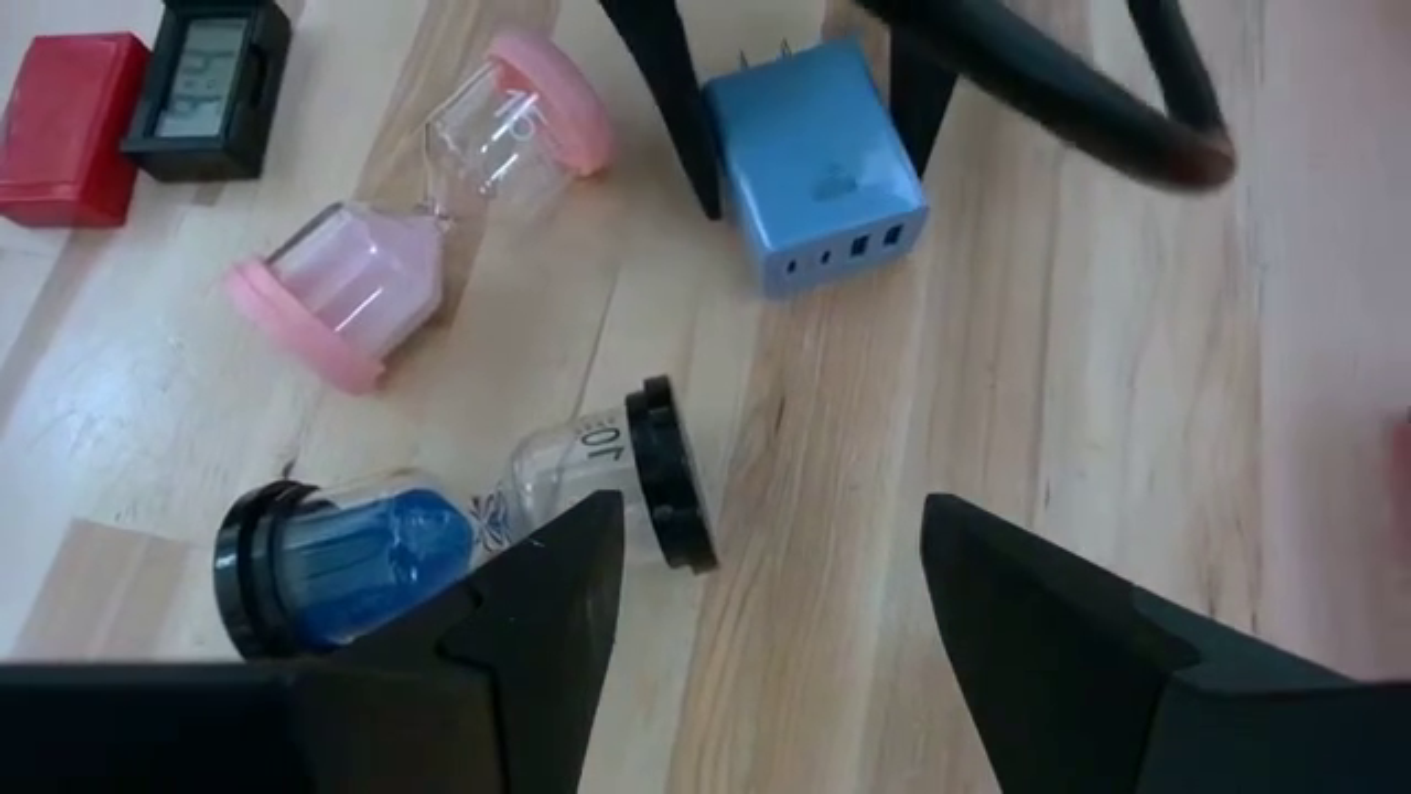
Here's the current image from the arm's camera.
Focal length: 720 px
From the camera's angle, does the red block near column 67, row 168 head right if it's pushed at the blue charger block near column 825, row 186?
=> Yes
Counting objects from the left edge of the photo, would the blue charger block near column 825, row 186 be counted before the red block near column 67, row 168?
=> No
